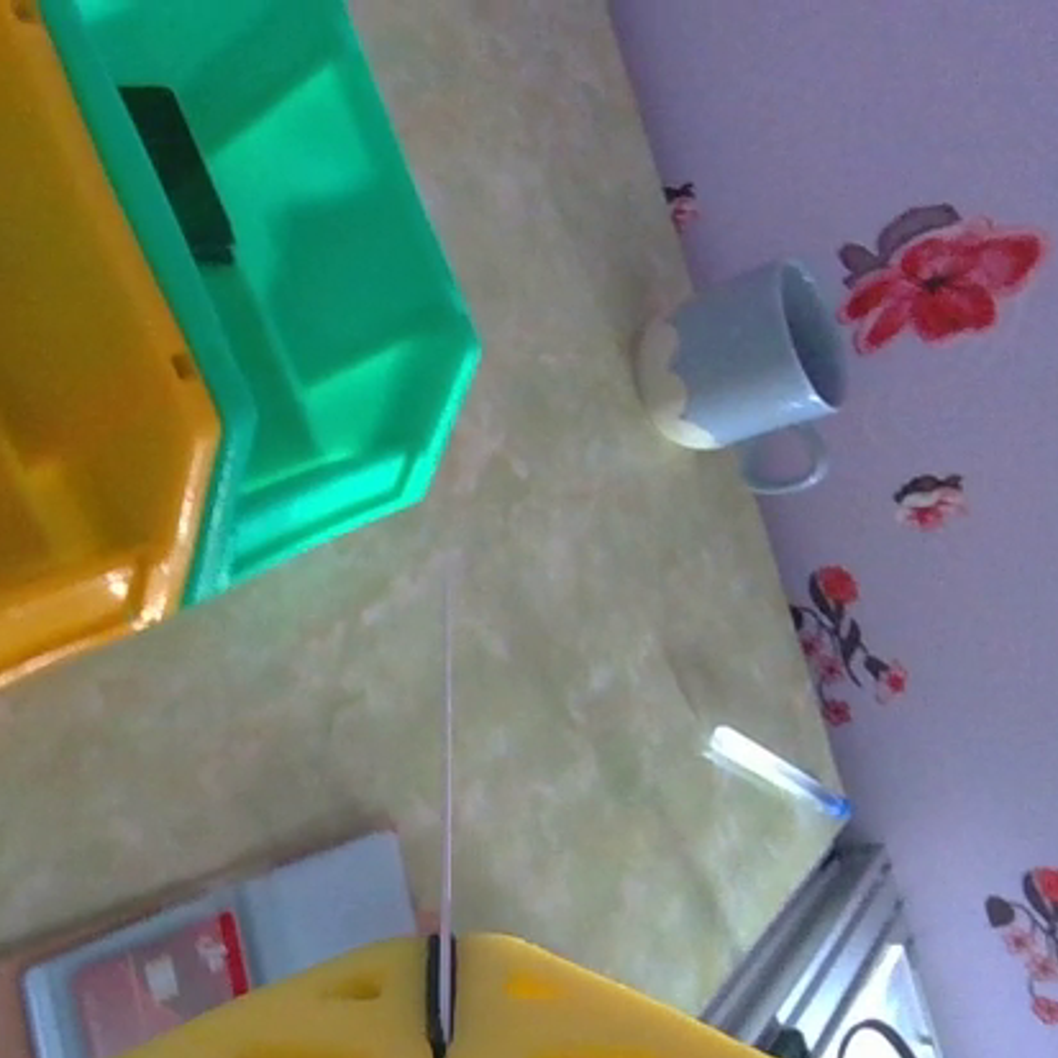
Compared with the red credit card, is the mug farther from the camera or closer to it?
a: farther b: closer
a
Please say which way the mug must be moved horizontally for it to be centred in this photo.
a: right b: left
b
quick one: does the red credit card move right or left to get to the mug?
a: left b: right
b
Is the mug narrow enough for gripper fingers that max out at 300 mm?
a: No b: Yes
b
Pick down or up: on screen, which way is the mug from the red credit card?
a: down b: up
b
